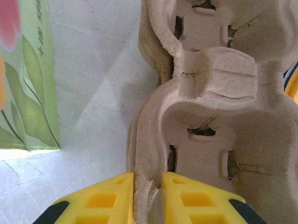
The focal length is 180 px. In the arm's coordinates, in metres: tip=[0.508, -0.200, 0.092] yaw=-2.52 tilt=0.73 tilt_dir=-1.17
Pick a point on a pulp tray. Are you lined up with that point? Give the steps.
Pulp tray: at (210, 117)
Going straight down, the gripper lands at: (147, 181)
Gap right in the picture: about 0.046 m
Gap up in the picture: about 0.038 m
Picture right, in the arm's axes = (cos(yaw), sin(yaw)) = (cos(-2.52), sin(-2.52)) = (-0.813, -0.582)
Picture up, in the arm's axes = (-sin(yaw), cos(yaw)) = (0.582, -0.813)
Move = gap right * picture right + gap up * picture up = 0.046 * (-0.813, -0.582) + 0.038 * (0.582, -0.813) = (-0.015, -0.058) m
Goal = tip + move = (0.508, -0.200) + (-0.015, -0.058) = (0.493, -0.258) m
Length of the move = sqrt((-0.015)^2 + (-0.058)^2) = 0.060 m
Lined up (within 0.02 m)? 0.060 >= 0.02, so no
